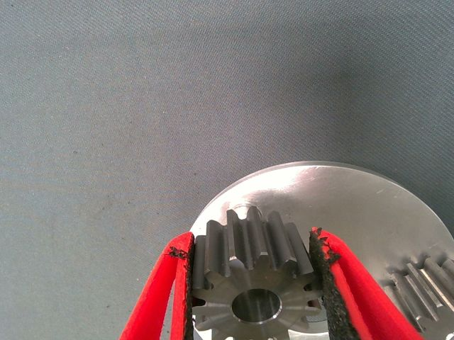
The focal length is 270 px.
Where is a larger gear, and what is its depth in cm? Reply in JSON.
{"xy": [252, 274], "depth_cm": 7.8}
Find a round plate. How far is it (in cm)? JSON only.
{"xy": [388, 227], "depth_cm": 12.6}
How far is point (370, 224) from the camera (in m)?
0.126
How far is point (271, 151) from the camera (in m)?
0.124
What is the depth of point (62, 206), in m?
0.139
